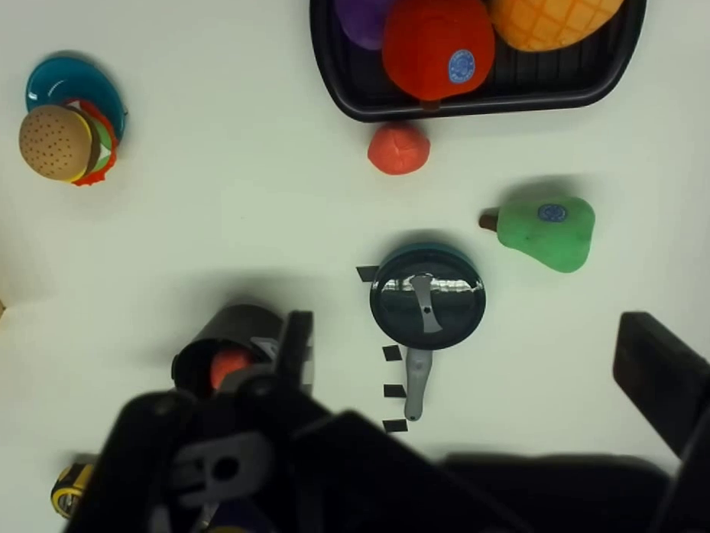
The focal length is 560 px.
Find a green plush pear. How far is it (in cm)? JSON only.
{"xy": [549, 235], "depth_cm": 47.4}
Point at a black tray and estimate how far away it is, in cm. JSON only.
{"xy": [549, 77], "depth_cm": 46.7}
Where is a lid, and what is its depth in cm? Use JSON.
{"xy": [429, 300], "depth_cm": 54.4}
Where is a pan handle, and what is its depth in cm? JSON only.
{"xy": [419, 381], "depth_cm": 60.9}
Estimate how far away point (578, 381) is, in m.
0.609
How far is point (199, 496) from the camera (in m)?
0.113
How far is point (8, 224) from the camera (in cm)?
60.8
